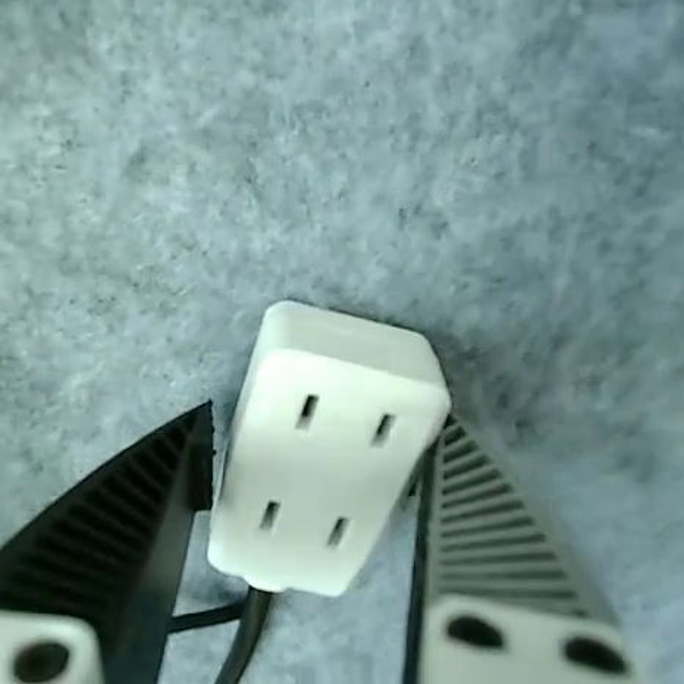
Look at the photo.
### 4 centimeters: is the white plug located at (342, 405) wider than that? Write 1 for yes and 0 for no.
0

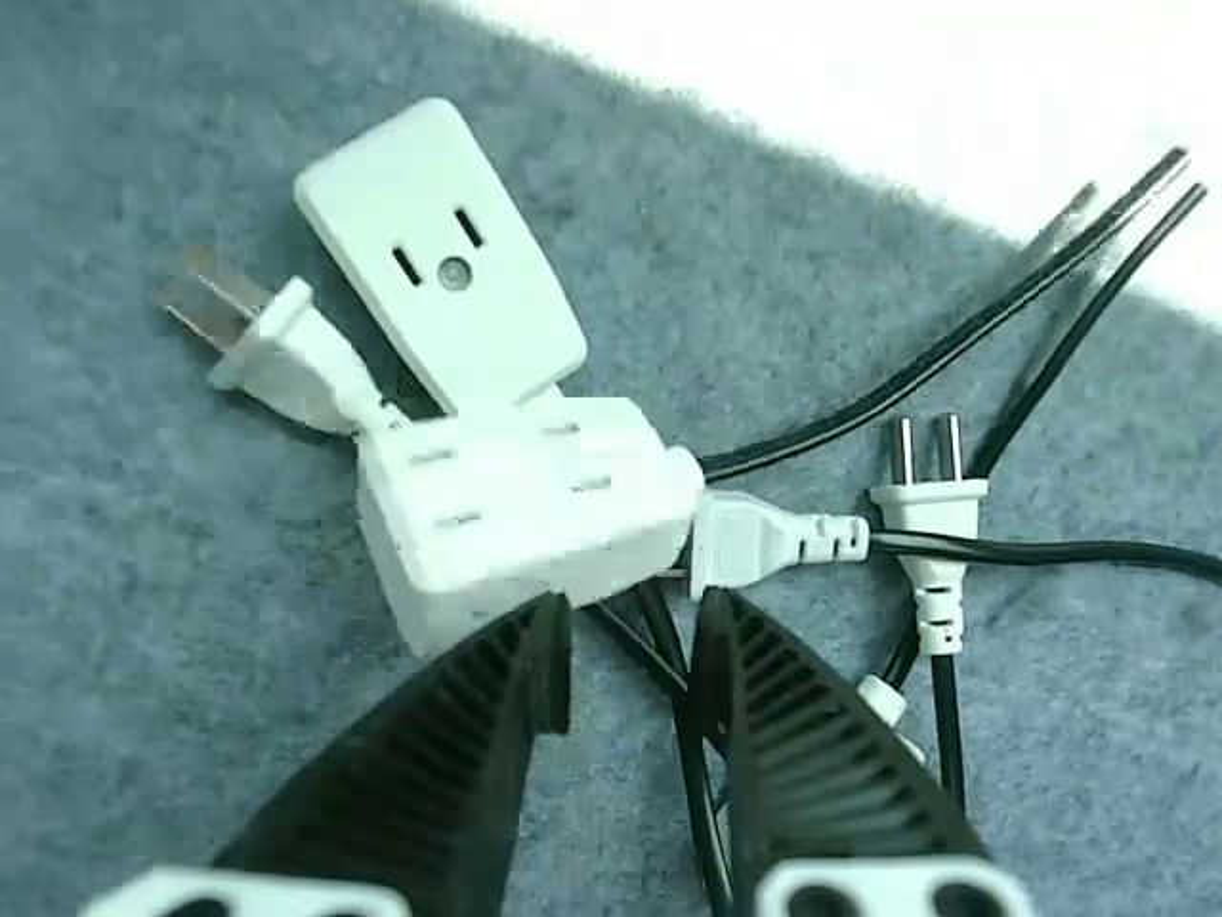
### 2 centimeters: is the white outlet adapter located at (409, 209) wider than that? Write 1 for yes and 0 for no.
1

